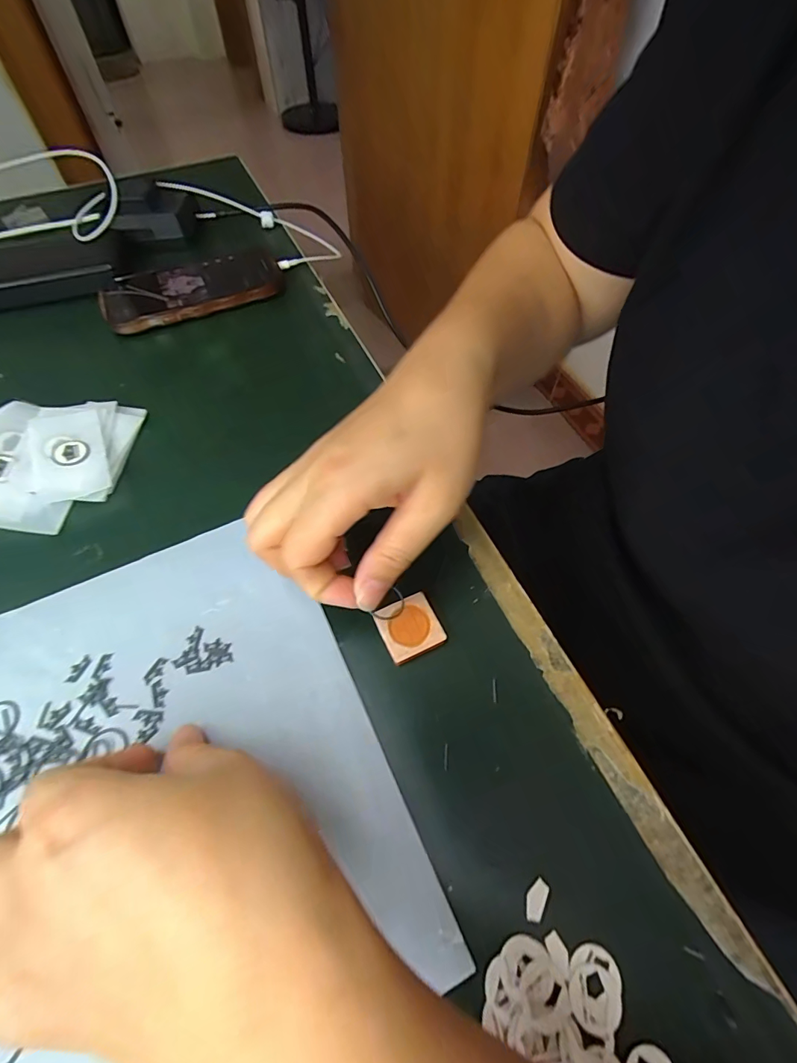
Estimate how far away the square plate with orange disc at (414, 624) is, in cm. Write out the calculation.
Opposite edges: (396, 601), (422, 654)
Real size across the line of sight ≈ 3.0 cm
Size in the image = √((422 - 396)² + (654 - 601)²) = 59 px
Focal length ≈ 450 px
Depth = focal length · real size / size in the image = 450 · 3.0 / 59 = 22.9 cm
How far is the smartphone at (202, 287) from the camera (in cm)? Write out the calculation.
Opposite edges: (101, 313), (279, 268)
Real size across the line of sight ≈ 16.4 cm
Size in the image = √((279 - 101)² + (313 - 268)²) = 184 px
Depth = focal length · real size / size in the image = 450 · 16.4 / 184 = 40.1 cm
